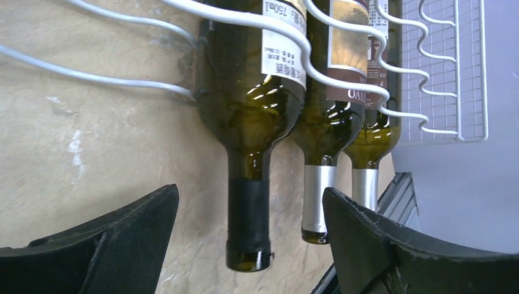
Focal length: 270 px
The wine rack at (444,116): how far in front of the fingers, along the direction the hand points (cm)? 14.2 cm.
Is the wine rack at (444,116) positioned to the left or right of the gripper in this frame? Right.
gripper axis vs the wine bottle at (251,79): inside 2 cm? Return a boolean. False
How far should I advance the hand so its fingertips are level with the wine bottle at (251,79) (cm)? 4.8 cm.
